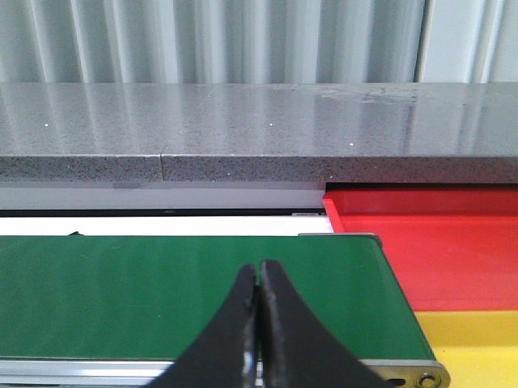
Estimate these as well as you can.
(1) Tell me the gap between the fingertips and the yellow tray seen at (475, 343).
Solution: Approximately 29.8 centimeters
(2) Along the approach direction, how far is the green conveyor belt past the fingertips?
Solution: Approximately 15.6 centimeters
(3) Fingertips: closer than 21 centimeters to the red tray seen at (450, 240)? (yes/no)
Solution: No
(4) How far apart sideways are the gripper tips and the green conveyor belt, and in what direction?
Solution: 13.4 centimeters to the left
